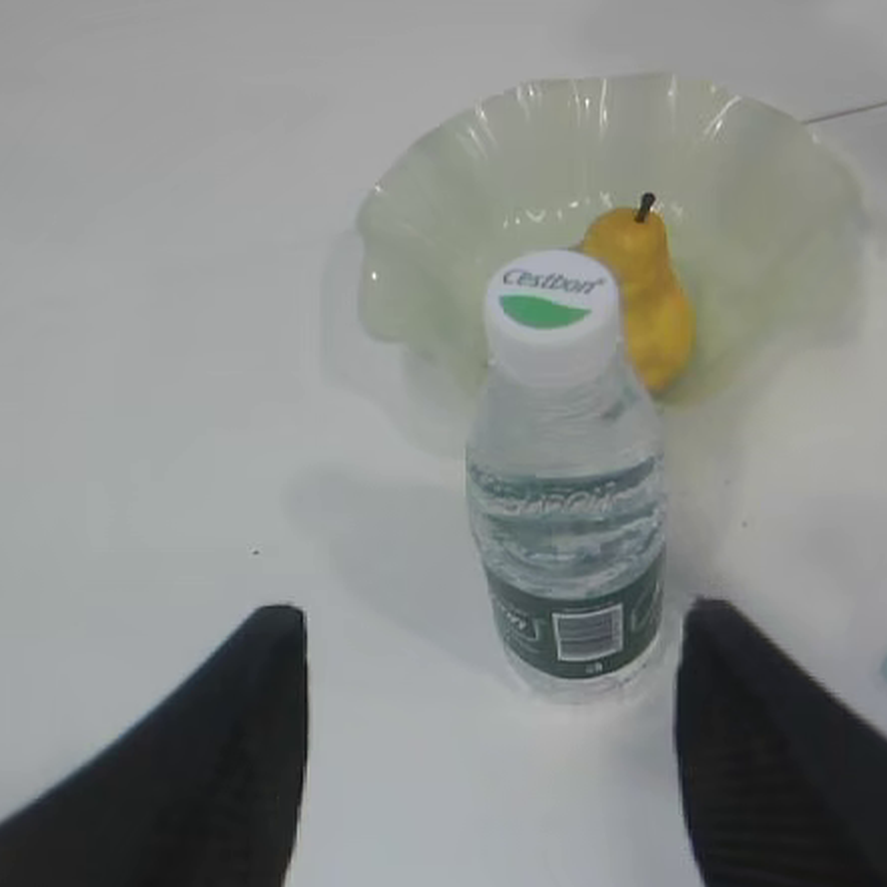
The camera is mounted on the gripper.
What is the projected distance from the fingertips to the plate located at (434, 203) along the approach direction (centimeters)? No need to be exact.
38 cm
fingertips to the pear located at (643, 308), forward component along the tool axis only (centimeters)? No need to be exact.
28 cm
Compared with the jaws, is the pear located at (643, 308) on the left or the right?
Right
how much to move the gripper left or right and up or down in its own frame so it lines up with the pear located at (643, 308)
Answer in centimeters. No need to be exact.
Right by 6 cm and down by 3 cm
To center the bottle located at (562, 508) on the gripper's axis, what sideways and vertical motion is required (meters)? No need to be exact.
Right by 0.02 m and down by 0.04 m
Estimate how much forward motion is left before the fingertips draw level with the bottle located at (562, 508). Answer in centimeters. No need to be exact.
13 cm
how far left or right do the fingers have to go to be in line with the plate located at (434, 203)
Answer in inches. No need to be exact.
Left by 1 in
